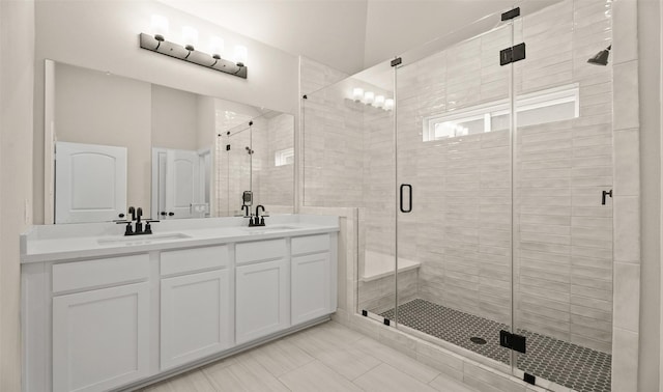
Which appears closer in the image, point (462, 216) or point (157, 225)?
point (157, 225)

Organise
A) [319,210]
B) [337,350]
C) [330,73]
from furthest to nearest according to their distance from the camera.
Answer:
1. [330,73]
2. [319,210]
3. [337,350]

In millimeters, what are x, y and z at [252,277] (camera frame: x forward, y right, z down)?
(2066, -545, 559)

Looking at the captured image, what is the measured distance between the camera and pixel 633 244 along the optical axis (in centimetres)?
123

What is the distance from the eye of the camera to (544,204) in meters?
2.37

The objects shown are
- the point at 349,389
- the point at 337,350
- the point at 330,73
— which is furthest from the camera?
the point at 330,73

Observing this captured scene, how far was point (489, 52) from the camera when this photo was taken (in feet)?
8.54

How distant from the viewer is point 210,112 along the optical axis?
249cm

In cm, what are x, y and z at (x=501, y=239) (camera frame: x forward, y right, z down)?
(264, 150, 38)

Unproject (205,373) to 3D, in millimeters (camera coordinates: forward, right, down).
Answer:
(1861, -780, 1100)

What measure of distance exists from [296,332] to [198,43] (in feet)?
8.09

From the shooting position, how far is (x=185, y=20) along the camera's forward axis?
2.37 metres

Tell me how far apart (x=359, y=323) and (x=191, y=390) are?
128 centimetres

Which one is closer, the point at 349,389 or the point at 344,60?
the point at 349,389

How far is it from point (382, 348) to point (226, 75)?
2541 millimetres

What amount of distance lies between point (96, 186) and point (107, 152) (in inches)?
8.9

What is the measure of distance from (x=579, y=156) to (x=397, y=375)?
79.0 inches

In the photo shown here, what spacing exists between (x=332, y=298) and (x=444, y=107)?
2.12 metres

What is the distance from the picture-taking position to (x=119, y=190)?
203 centimetres

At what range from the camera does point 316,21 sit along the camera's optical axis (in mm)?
2957

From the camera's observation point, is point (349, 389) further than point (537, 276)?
No

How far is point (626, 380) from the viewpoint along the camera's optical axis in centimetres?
123

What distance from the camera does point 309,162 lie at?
10.4ft
